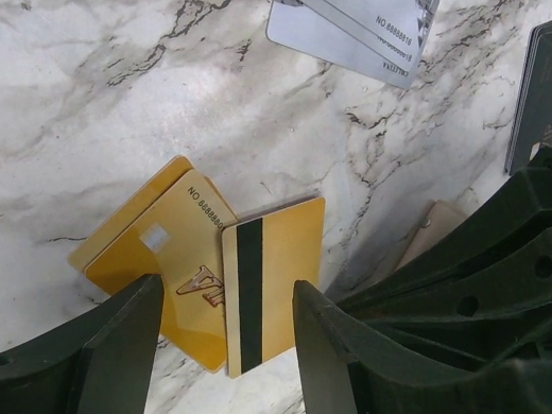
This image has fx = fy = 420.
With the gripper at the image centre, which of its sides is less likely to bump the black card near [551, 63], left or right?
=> Left.
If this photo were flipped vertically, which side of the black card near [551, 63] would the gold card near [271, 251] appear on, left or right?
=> Left.
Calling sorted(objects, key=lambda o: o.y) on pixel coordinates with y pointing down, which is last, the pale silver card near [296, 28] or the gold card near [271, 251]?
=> The gold card.
